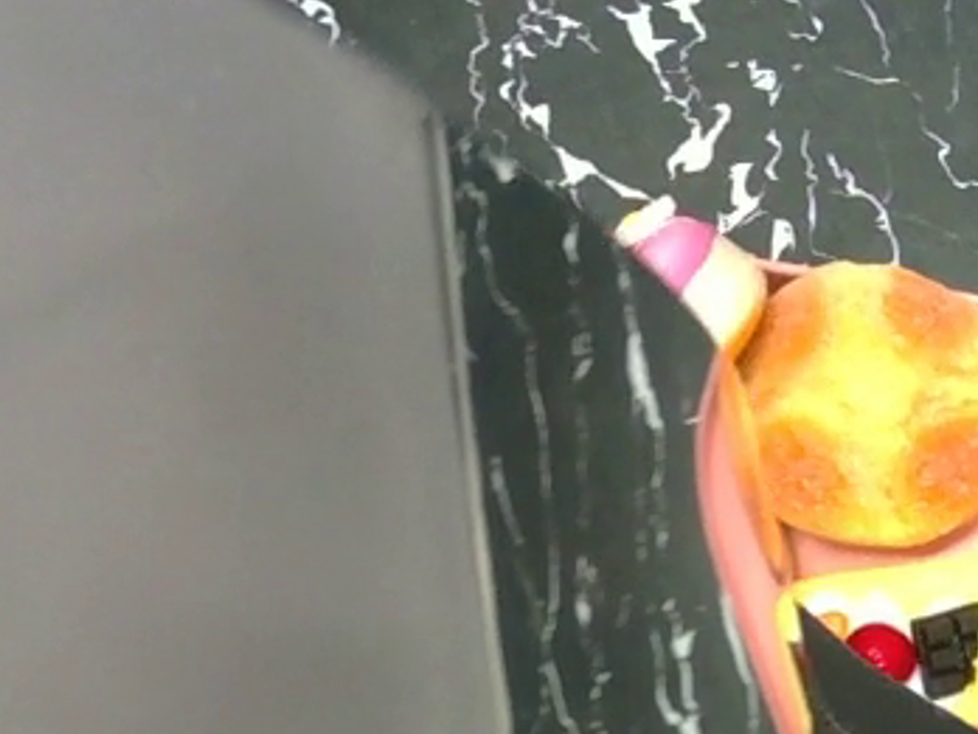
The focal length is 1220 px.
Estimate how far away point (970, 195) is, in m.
0.305
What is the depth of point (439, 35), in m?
0.360
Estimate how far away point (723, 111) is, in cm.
32.9
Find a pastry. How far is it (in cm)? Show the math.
Location: (881, 369)
Edge pixels: (883, 265), (883, 546)
Apparent size = 546 - 265 = 281 px
True size: about 6.3 cm
Depth = focal length * true size / apparent size = 1220 * 6.3 / 281 = 27.4 cm
